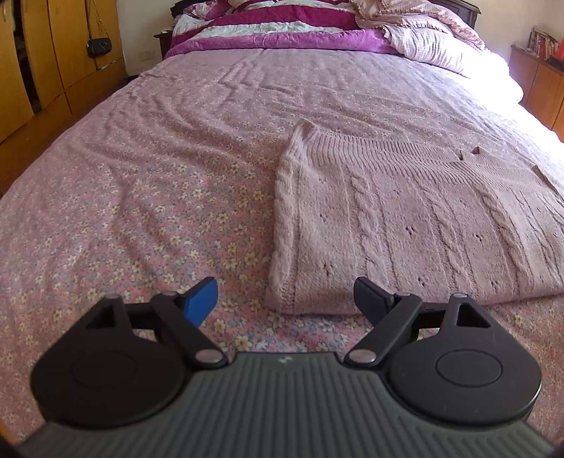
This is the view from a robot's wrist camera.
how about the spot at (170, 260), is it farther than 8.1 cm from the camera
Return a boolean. true
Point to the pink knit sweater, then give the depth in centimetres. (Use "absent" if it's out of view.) (405, 218), 22 cm
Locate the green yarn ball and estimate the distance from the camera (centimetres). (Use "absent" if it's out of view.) absent
